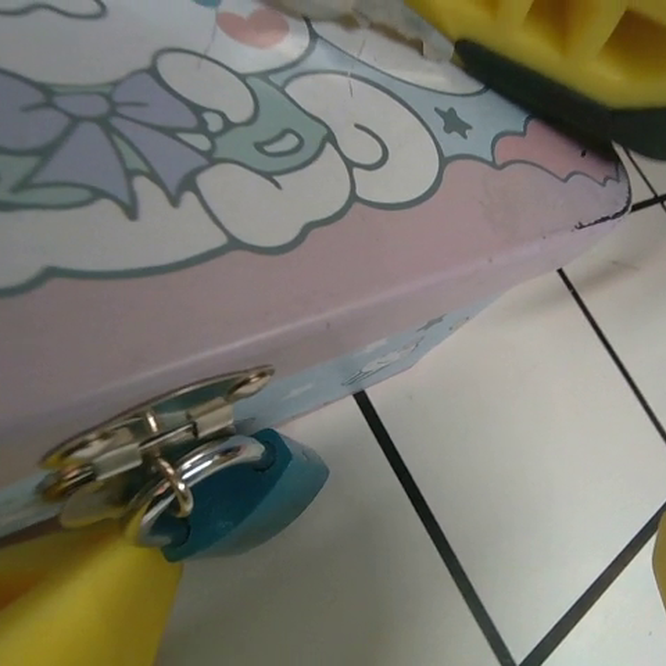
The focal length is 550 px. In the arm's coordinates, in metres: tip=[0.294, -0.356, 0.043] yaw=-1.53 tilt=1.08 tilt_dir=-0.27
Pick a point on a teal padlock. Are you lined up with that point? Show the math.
Teal padlock: at (268, 477)
Spot straight below the gripper: (339, 562)
Offset right in the image: about -0.026 m
Offset up in the image: about 0.008 m
Image right, in the arm's axes = (cos(yaw), sin(yaw)) = (cos(-1.53), sin(-1.53)) = (0.041, -0.999)
Image up, in the arm's axes = (-sin(yaw), cos(yaw)) = (0.999, 0.041)
Move = offset right * image right + offset up * image up = -0.026 * (0.041, -0.999) + 0.008 * (0.999, 0.041) = (0.007, 0.026) m
New position = tip + move = (0.294, -0.356) + (0.007, 0.026) = (0.301, -0.330) m
Length of the move = sqrt(0.007^2 + 0.026^2) = 0.027 m
Lined up (within 0.02 m)? 0.027 >= 0.02, so no
